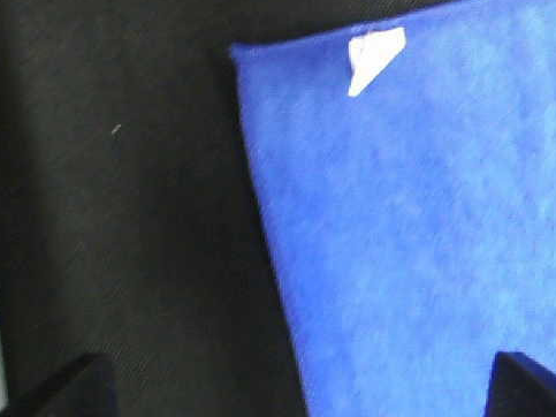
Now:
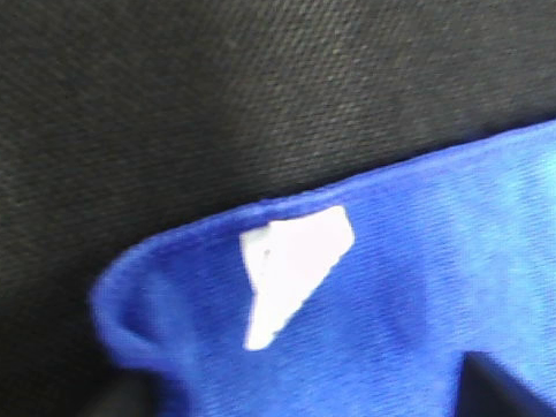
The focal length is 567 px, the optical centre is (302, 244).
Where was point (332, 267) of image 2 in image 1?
[393, 61]
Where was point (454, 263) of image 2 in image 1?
[464, 66]
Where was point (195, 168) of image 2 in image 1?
[327, 5]
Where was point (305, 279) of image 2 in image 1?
[379, 65]
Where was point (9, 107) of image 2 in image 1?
out of view
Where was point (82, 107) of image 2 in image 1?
out of view
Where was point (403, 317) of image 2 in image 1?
[432, 93]
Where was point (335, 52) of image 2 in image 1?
out of view
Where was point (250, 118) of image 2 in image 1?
out of view
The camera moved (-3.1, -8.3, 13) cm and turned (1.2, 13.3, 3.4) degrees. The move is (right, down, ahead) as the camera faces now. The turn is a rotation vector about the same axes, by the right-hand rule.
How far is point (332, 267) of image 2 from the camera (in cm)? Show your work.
Same point in image 1: (393, 61)
Lens distortion: small
With the camera's turn undone = (393, 61) rotated by (-1.2, -13.3, -3.4) degrees = (250, 74)
Disparity in y = 74 - 267 = -193 px
Pixels from centre = 74 - 244 = -170 px
Depth = (focal length * move down - pixels from centre * move ahead) / disparity = (567 * (-8.3) - (-170) * 13) / (-193) = (-4706.1 - (-2210)) / (-193) = -2496.1 / (-193) = 12.9 cm
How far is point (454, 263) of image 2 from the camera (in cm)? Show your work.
Same point in image 1: (464, 66)
Lens distortion: small
With the camera's turn undone = (464, 66) rotated by (-1.2, -13.3, -3.4) degrees = (318, 80)
Disparity in y = 80 - 263 = -183 px
Pixels from centre = 80 - 244 = -164 px
Depth = (focal length * move down - pixels from centre * move ahead) / disparity = (567 * (-8.3) - (-164) * 13) / (-183) = (-4706.1 - (-2132)) / (-183) = -2574.1 / (-183) = 14.1 cm
